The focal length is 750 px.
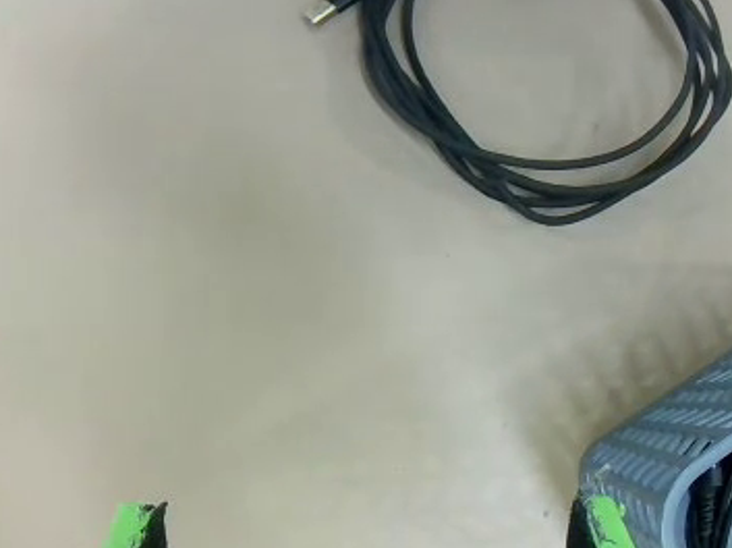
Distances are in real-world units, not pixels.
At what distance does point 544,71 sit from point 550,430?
0.174 m

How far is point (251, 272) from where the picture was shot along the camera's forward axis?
34.2 centimetres

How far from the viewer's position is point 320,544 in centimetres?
33.0

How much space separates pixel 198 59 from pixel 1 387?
186 mm

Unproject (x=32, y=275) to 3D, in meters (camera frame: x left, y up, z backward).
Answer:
(0.161, 0.001, -0.339)

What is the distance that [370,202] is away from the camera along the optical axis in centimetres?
34.6

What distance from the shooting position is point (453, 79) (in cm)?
35.3

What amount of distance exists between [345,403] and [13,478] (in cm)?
16.8

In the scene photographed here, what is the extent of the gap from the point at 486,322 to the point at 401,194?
7.1 cm

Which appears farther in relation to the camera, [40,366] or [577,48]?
[577,48]

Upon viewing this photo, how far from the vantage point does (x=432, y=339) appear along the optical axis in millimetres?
341

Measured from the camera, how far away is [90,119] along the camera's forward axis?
0.347m

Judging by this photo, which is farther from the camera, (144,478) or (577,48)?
(577,48)

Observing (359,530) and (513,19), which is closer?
(359,530)

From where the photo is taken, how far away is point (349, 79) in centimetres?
35.2

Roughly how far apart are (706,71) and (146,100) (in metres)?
0.272

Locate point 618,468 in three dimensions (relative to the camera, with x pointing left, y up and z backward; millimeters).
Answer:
(-99, -75, -276)

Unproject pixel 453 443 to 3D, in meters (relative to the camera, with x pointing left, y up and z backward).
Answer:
(-0.040, -0.077, -0.336)

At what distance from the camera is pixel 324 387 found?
338 mm

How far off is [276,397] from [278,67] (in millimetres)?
156

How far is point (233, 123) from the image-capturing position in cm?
34.9
